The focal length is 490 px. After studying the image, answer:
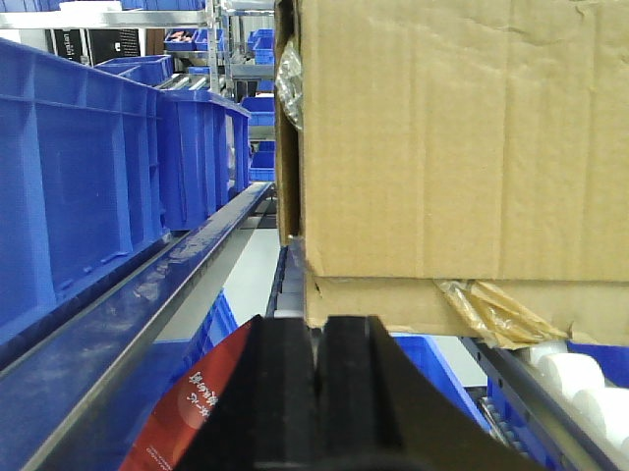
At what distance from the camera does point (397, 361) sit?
91mm

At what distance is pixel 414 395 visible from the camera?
7.9cm

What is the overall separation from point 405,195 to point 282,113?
86 mm

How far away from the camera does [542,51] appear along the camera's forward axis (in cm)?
24.5

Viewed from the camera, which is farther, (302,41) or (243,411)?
(302,41)

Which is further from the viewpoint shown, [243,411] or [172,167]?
[172,167]

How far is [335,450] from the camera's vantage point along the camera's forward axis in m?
0.068

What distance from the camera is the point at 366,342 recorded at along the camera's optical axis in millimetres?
99

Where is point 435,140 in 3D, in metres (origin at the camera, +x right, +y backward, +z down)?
(0.066, -0.258, -0.042)

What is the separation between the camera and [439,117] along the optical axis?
0.837 ft

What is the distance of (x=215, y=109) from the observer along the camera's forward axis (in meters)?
0.637

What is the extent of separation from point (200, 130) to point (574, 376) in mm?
468

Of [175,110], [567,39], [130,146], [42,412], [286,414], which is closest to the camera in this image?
[286,414]

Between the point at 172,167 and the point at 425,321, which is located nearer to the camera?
the point at 425,321

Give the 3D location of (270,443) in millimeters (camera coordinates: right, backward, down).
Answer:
(-6, -68, 32)

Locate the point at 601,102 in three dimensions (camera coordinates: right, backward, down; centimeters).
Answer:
(14.8, -24.7, -6.0)

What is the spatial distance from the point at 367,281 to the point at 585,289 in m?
0.123

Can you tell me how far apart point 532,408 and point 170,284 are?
23.1cm

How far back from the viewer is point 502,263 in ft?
0.883

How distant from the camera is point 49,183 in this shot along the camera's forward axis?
309mm

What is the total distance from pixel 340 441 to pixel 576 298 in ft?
0.822

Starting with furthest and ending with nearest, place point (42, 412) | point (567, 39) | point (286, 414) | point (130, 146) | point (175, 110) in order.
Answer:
point (175, 110) > point (130, 146) > point (567, 39) > point (42, 412) > point (286, 414)
